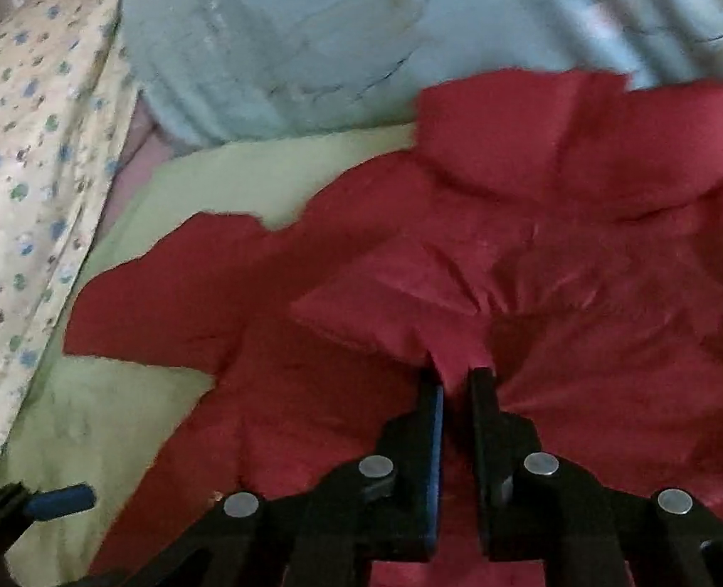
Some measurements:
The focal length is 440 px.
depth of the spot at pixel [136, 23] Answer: I'd estimate 46.7 cm.
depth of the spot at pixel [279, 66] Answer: I'd estimate 40.6 cm.
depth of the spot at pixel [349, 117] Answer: I'd estimate 42.3 cm.
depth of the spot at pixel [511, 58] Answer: I'd estimate 28.6 cm.
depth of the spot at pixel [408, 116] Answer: I'd estimate 38.1 cm.
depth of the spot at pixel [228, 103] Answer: I'd estimate 50.0 cm.
